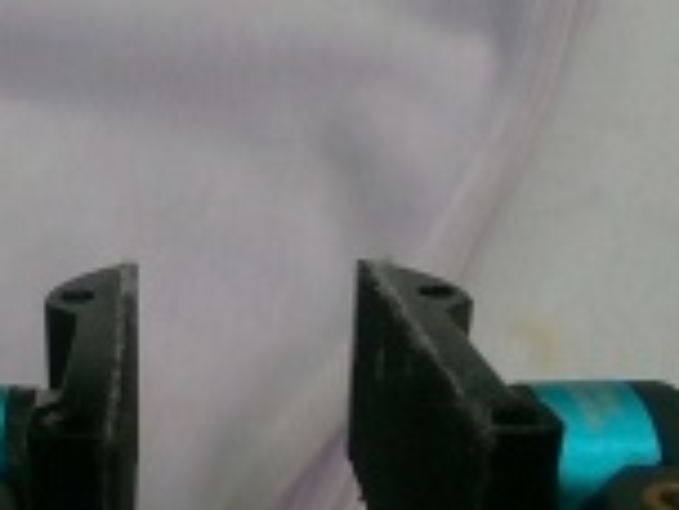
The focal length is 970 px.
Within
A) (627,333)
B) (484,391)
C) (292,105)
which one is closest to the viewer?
(484,391)

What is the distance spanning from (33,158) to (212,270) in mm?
52

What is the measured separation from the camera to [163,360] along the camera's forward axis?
0.168 m

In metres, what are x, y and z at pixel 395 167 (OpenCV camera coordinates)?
(0.010, -0.017, 0.194)

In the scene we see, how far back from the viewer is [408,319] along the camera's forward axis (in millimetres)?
93

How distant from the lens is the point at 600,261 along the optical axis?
0.591 feet

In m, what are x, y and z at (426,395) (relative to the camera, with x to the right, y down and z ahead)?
(0.007, 0.012, 0.087)

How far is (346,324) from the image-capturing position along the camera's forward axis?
6.78 inches

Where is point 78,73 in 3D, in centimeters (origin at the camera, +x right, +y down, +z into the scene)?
(-5.9, -4.1, 21.5)

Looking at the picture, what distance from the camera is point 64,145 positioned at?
0.204m

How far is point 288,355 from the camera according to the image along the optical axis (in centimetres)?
16.8

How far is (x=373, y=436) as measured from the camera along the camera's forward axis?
10.1 centimetres

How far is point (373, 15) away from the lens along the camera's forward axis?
223 millimetres

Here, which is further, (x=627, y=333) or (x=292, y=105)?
(x=292, y=105)

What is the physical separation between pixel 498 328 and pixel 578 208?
0.101 ft

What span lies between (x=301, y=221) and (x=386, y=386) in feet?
0.306

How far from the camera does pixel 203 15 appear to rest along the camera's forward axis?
0.730 feet

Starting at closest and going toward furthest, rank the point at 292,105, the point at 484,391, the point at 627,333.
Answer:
the point at 484,391 < the point at 627,333 < the point at 292,105

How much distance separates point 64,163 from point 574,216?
0.101 meters

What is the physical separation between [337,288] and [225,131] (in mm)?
47

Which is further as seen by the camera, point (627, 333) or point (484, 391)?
point (627, 333)

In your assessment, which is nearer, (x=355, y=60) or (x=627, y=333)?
(x=627, y=333)
